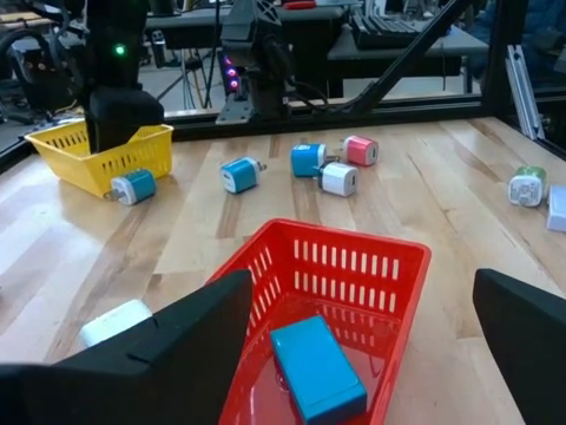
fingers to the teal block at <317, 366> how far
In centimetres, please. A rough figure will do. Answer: Approximately 12 cm
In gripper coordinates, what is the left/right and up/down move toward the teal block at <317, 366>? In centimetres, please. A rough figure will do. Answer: Left 2 cm, then down 9 cm
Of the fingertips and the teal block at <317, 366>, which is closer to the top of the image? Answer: The fingertips
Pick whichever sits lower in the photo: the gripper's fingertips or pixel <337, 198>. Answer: The gripper's fingertips
